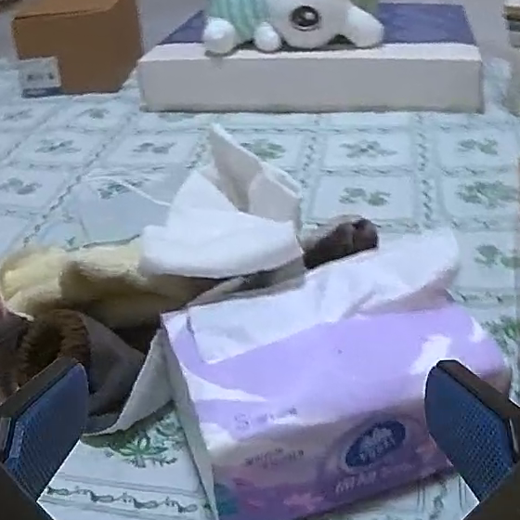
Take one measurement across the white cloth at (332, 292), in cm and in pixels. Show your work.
True size ≈ 12.4 cm
Edges: (191, 329), (458, 260)
Apparent size = √((458 - 191)² + (329 - 260)²) = 276 px
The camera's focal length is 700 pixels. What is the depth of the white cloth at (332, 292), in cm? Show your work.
Depth = focal length · true size / apparent size = 700 · 12.4 / 276 = 31.4 cm
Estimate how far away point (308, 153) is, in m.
0.626
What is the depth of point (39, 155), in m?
0.665
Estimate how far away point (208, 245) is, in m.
0.335
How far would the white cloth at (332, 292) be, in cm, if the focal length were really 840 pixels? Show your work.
Depth = focal length · true size / apparent size = 840 · 12.4 / 276 = 37.7 cm
